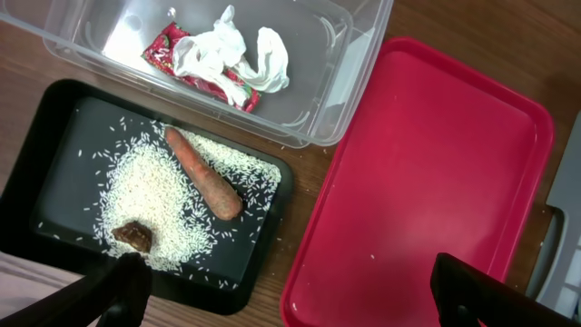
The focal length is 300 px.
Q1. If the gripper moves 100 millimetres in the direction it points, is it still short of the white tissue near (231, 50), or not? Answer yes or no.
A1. yes

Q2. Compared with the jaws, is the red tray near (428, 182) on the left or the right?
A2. right

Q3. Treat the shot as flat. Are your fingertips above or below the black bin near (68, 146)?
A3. below

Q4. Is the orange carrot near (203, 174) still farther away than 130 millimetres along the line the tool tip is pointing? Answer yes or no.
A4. yes

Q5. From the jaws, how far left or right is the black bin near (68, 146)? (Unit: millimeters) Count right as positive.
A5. -249

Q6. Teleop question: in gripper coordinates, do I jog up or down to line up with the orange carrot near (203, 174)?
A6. down

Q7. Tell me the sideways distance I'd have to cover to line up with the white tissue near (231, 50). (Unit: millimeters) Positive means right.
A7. -65

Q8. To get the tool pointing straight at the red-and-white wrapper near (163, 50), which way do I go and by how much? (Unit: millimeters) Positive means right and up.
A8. [-141, 43]

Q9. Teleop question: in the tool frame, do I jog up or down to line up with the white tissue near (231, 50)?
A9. up

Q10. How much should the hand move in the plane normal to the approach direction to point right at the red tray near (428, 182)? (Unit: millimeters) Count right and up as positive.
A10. [187, -126]

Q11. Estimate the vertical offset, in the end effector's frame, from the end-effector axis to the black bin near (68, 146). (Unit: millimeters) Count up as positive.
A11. -54

